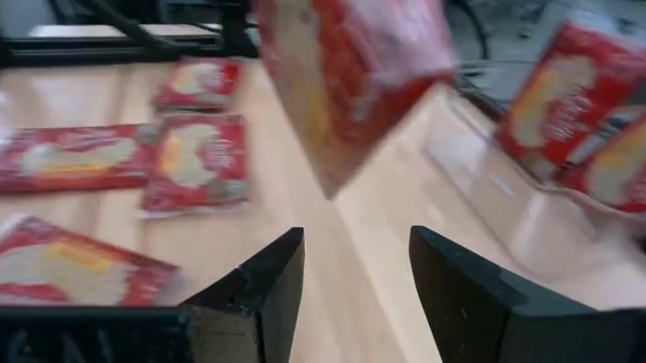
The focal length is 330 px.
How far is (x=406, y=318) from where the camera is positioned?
0.880ft

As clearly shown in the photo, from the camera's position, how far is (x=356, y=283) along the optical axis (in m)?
0.287

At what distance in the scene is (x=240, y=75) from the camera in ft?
1.787

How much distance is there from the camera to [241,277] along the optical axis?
0.068 metres

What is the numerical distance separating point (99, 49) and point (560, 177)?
28.01 inches

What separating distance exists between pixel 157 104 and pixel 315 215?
279mm

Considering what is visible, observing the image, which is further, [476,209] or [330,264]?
[476,209]

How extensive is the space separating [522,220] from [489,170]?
0.268ft

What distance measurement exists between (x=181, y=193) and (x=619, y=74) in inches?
17.95

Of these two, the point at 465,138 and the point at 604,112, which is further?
the point at 465,138

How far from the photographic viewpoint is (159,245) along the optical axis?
0.298 meters

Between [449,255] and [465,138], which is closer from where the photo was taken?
[449,255]

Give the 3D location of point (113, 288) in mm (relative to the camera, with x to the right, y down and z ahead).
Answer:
(-163, 81, 249)

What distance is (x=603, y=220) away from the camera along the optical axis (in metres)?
0.345

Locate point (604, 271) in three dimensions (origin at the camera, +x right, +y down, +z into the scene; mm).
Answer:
(276, 87, 319)

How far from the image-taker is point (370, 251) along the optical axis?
0.314 m

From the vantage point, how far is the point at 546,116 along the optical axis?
39.9cm
